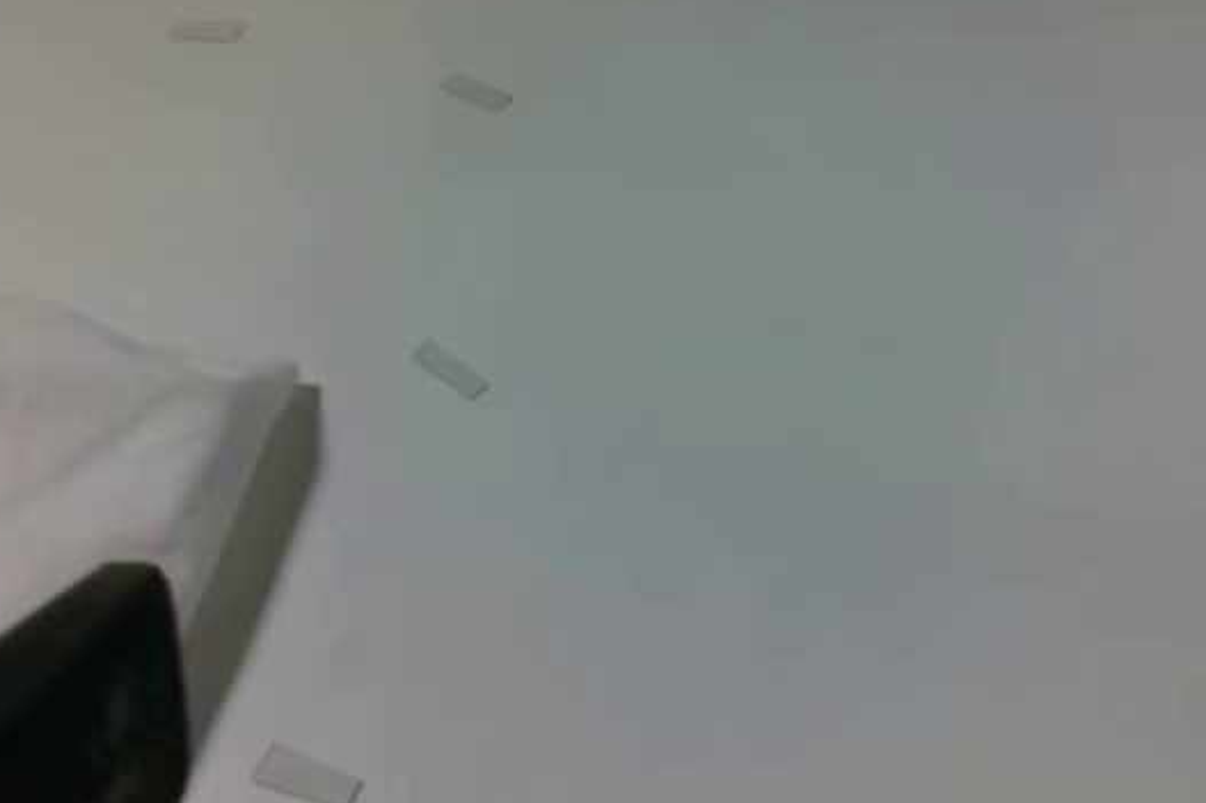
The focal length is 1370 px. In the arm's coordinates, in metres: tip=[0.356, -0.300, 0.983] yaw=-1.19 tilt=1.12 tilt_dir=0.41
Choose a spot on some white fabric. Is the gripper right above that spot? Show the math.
White fabric: pixel (88, 447)
Going straight down, the gripper lands: below the picture
Gap right in the picture ~ -0.173 m
Gap up in the picture ~ 0.173 m
Picture right, in the arm's axes = (cos(yaw), sin(yaw)) = (cos(-1.19), sin(-1.19)) = (0.372, -0.928)
Picture up, in the arm's axes = (-sin(yaw), cos(yaw)) = (0.928, 0.372)
Move = gap right * picture right + gap up * picture up = -0.173 * (0.372, -0.928) + 0.173 * (0.928, 0.372) = (0.096, 0.225) m
Target = tip + move = (0.356, -0.300) + (0.096, 0.225) = (0.452, -0.075) m
Distance to move = sqrt(0.096**2 + 0.225**2) = 0.245 m
Lined up (within 0.02 m)? 0.245 >= 0.02, so no
